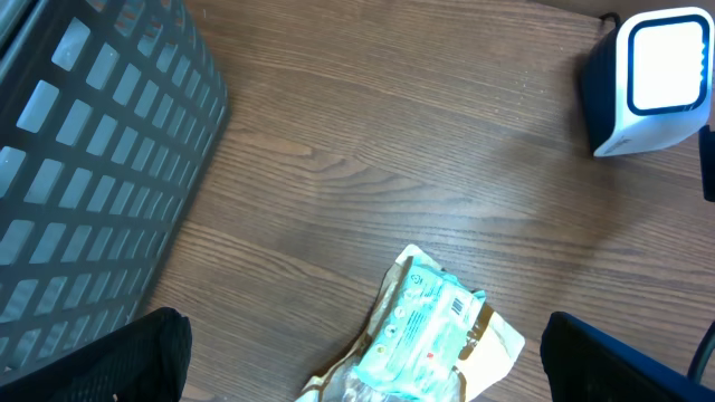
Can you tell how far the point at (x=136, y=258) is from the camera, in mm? roughly 320 mm
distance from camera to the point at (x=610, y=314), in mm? roughly 376 mm
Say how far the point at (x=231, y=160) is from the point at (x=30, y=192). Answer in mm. roughly 234 mm
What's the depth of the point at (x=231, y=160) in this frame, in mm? roughly 421 mm
